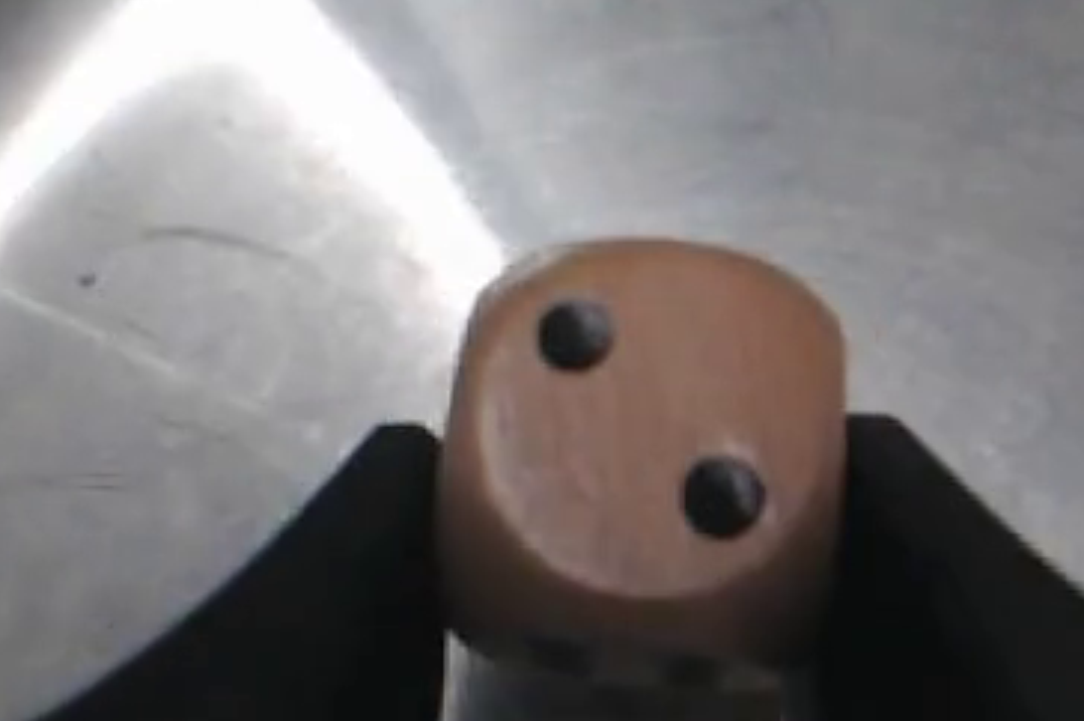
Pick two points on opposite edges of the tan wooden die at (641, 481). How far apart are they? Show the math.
Real size ≈ 2.9 cm
Opposite edges: (624, 649), (667, 240)
Apparent size = sqrt((667 - 624)^2 + (649 - 240)^2) = 411 px
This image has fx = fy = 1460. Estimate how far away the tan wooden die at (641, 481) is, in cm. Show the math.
Distance = focal length * real size / apparent size = 1460 * 2.9 / 411 = 10.3 cm
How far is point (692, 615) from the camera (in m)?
0.098
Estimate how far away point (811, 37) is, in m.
0.168
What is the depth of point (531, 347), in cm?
10.6
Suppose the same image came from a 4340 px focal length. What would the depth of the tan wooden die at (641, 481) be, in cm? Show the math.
Distance = focal length * real size / apparent size = 4340 * 2.9 / 411 = 30.6 cm
